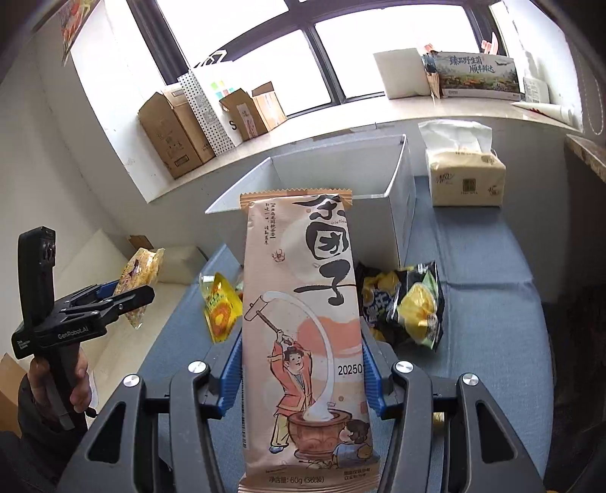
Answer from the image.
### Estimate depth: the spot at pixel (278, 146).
Approximately 500 mm.

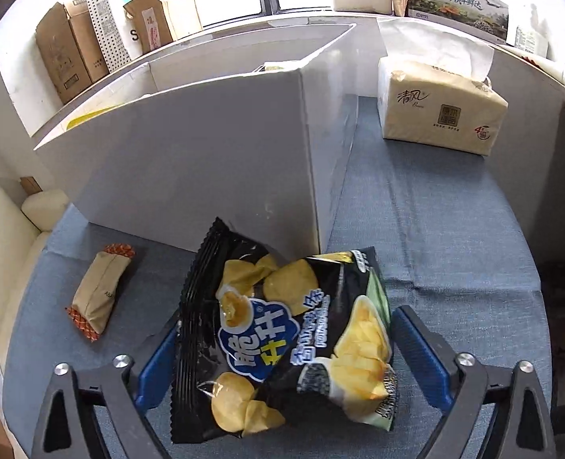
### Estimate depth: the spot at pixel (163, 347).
Approximately 79 mm.

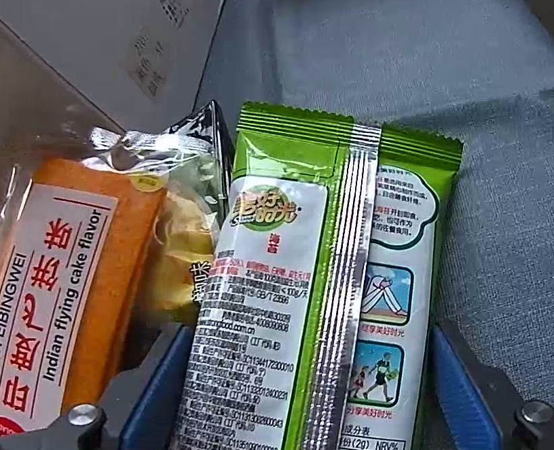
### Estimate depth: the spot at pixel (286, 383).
Approximately 100 mm.

